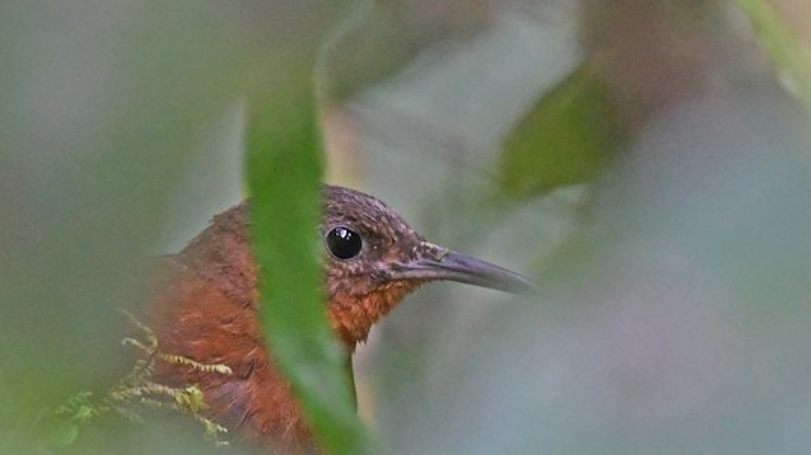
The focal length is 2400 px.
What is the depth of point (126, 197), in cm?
23.6
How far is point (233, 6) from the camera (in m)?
0.243
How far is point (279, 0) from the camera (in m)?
0.243
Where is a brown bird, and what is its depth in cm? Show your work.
Position in the image: (233, 322)
Edges: (158, 377), (433, 244)
Size in the image = √((433 − 158)² + (377 − 244)²) = 305 px
Real size ≈ 5.8 cm
Depth = focal length × real size / size in the image = 2400 × 5.8 / 305 = 45.6 cm
